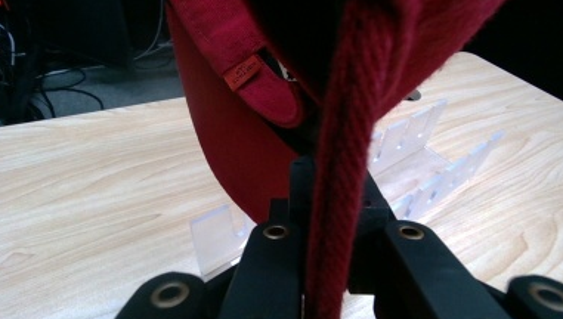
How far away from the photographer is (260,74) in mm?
142

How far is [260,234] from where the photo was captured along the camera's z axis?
77 mm

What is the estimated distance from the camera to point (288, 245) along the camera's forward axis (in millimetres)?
73

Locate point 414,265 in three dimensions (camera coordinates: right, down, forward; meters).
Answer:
(0.027, 0.022, 0.064)

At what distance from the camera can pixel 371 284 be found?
84 mm

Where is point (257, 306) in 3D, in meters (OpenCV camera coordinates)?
(-0.004, 0.025, 0.055)

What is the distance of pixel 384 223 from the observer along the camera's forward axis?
80 mm

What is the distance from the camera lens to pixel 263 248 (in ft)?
0.235

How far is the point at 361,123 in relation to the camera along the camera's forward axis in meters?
0.055

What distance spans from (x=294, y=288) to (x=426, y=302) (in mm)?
23

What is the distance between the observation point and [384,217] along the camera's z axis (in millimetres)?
80

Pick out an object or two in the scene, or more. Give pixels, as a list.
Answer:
- clear plastic rack [415, 164]
